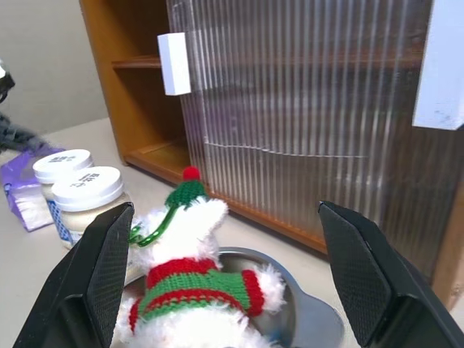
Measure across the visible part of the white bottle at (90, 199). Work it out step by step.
True size ≈ 5.6 cm
Opposite edges: (62, 214), (122, 184)
Size in pixels = sqrt((122 - 62)^2 + (214 - 184)^2) = 67 px
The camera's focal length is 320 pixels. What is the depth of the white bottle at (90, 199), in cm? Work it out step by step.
Distance = focal length * true size / size in pixels = 320 * 5.6 / 67 = 26.7 cm
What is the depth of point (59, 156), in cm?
33.4
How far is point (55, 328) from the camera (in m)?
0.063
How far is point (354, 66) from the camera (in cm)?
20.6
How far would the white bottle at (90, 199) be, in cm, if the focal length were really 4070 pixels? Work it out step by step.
Distance = focal length * true size / size in pixels = 4070 * 5.6 / 67 = 340.2 cm
